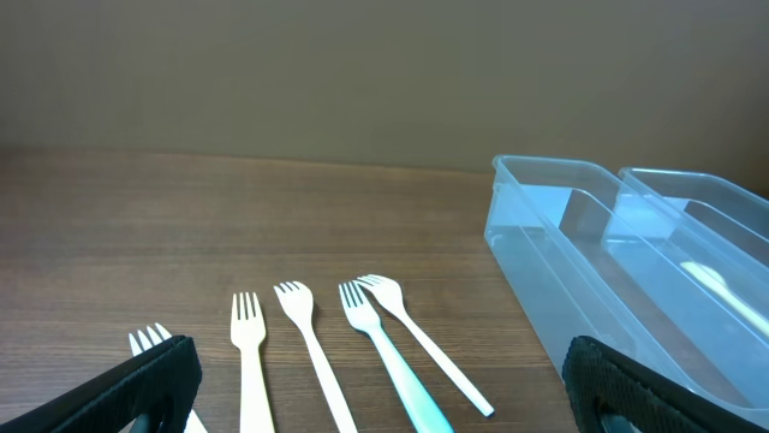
How far is the fork at <417, 402> from the end effector fingertips? Measure in m. Number only. -> 0.198
